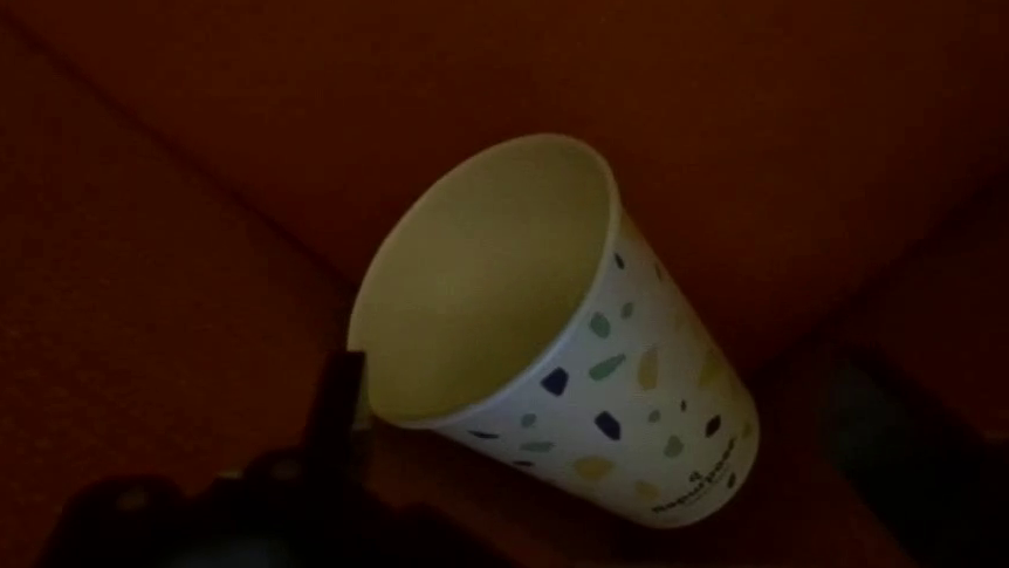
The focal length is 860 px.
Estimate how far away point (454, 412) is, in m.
0.207
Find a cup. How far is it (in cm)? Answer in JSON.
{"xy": [660, 385], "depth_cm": 22.4}
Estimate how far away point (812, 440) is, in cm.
29.3
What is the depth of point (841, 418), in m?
0.156
